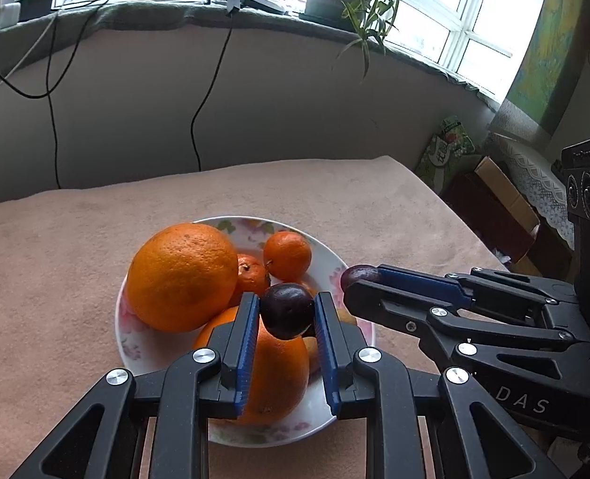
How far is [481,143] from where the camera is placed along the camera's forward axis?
0.96m

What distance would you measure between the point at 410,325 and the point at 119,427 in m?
0.11

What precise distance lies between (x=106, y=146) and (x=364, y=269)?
1.320 ft

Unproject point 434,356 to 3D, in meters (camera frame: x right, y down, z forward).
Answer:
(0.051, 0.043, 0.092)

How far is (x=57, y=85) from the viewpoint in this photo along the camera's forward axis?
24.3 cm

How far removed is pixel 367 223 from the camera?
0.33 meters

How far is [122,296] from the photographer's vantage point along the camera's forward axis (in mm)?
163

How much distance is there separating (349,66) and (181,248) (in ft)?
1.61

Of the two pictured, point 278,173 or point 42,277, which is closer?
point 42,277

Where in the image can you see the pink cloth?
[9, 290]

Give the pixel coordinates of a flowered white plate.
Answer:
(342,264)

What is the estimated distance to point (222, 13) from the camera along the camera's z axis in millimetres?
305

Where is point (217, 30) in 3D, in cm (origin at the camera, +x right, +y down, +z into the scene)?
(-10.8, -29.3, 32.0)

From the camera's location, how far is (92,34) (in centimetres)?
22.8

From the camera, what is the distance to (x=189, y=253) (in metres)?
0.14

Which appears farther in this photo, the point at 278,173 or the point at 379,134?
the point at 379,134

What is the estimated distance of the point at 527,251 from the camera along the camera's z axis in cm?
62.2

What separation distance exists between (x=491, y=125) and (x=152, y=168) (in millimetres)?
1111

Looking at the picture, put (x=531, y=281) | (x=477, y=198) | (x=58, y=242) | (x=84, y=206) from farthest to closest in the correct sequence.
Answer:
(x=477, y=198) > (x=84, y=206) > (x=58, y=242) > (x=531, y=281)

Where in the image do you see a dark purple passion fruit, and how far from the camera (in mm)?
[286, 307], 115 mm
